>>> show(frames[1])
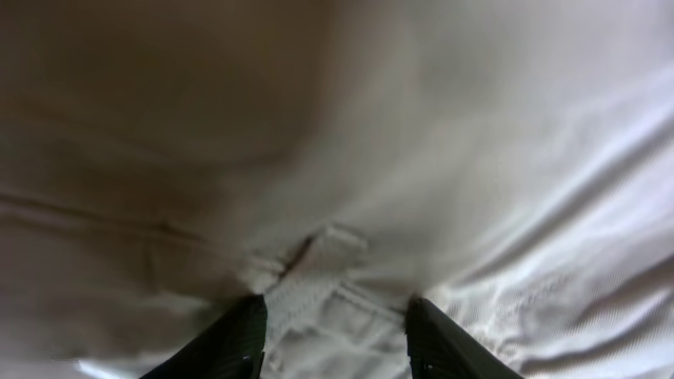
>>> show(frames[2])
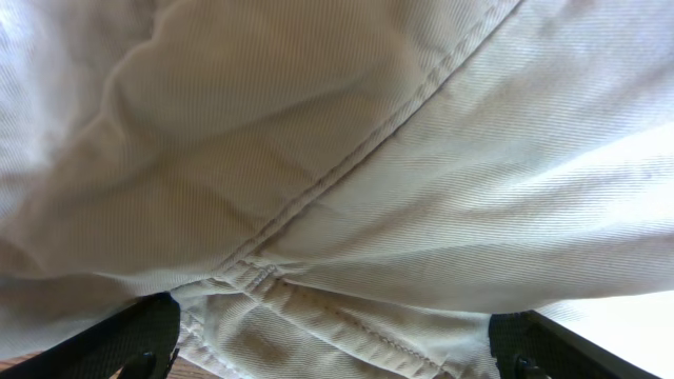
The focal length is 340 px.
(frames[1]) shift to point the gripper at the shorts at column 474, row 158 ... right by 3.7 cm, up by 4.0 cm
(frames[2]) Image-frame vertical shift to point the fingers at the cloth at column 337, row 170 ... up
